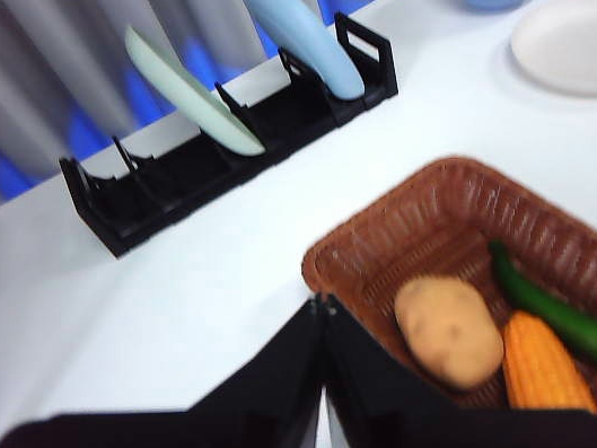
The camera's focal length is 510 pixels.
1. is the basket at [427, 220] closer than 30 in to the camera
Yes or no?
yes
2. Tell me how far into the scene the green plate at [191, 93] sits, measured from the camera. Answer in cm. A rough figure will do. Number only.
50
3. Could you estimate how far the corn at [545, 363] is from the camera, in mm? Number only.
335
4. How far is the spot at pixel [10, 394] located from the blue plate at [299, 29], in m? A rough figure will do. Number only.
0.46
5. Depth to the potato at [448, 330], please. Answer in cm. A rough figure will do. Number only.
36
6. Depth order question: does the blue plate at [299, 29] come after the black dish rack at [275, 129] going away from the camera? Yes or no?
no
